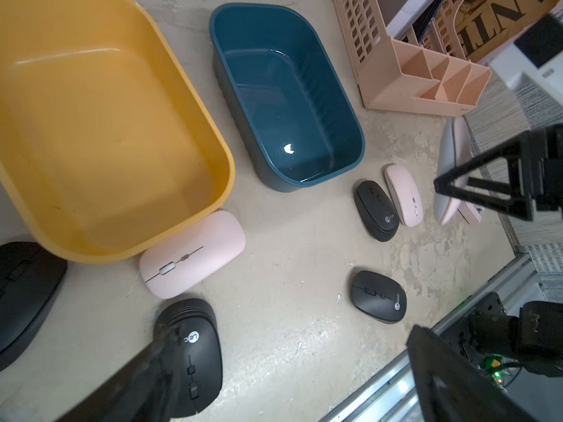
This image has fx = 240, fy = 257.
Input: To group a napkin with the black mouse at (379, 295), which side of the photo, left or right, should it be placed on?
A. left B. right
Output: B.
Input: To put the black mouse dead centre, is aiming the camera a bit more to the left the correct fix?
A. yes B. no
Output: B.
